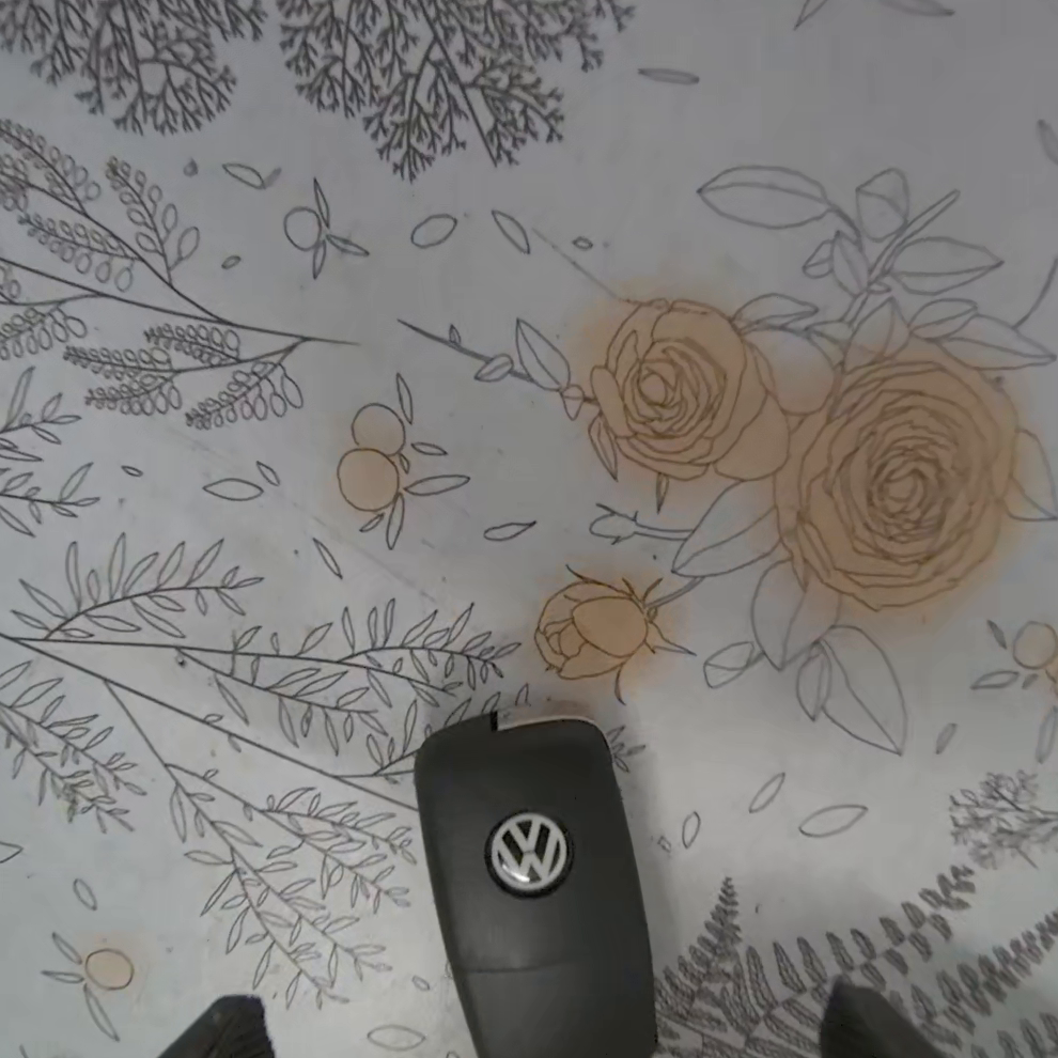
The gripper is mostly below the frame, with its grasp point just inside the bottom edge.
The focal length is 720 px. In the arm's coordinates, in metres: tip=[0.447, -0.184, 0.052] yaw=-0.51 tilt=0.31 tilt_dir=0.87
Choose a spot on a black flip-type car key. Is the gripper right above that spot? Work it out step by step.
Black flip-type car key: at (525, 825)
Spot straight below the gripper: (526, 927)
Offset right in the image ≈ 0.000 m
Offset up in the image ≈ 0.016 m
Image right, in the arm's axes = (cos(yaw), sin(yaw)) = (cos(-0.51), sin(-0.51)) = (0.873, -0.488)
Image up, in the arm's axes = (-sin(yaw), cos(yaw)) = (0.488, 0.873)
Move = offset right × image right + offset up × image up = 0.000 × (0.873, -0.488) + 0.016 × (0.488, 0.873) = (0.008, 0.014) m
Goal = tip + move = (0.447, -0.184) + (0.008, 0.014) = (0.455, -0.170) m
Length of the move = √(0.008² + 0.014²) = 0.016 m
Lined up (within 0.02 m)? 0.016 < 0.02, so yes
